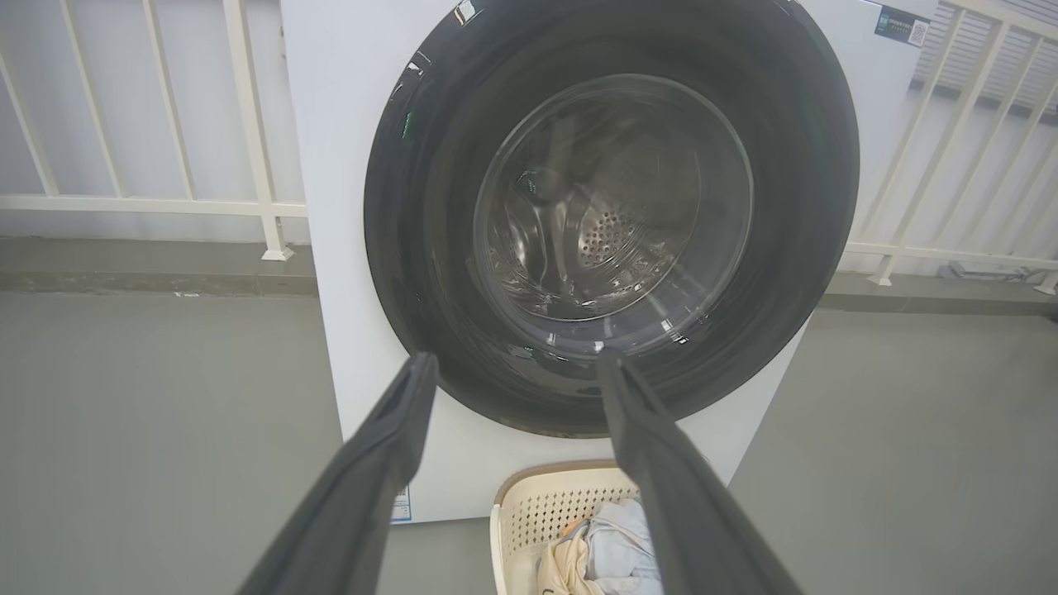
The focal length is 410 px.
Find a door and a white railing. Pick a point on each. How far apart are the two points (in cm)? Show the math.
Door: pixel (413, 207), depth ≈ 34.8 cm
White railing: pixel (166, 202), depth ≈ 101.4 cm
Offset in the image plane ≈ 82.4 cm
Depth offset = 101.4 − 34.8 = 66.6 cm
Total distance = √(offset in the image plane² + depth offset²) = √(82.4² + 66.6²) = 105.9 cm
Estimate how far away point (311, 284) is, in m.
1.08
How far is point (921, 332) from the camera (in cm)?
126.8
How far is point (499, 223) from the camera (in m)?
0.42
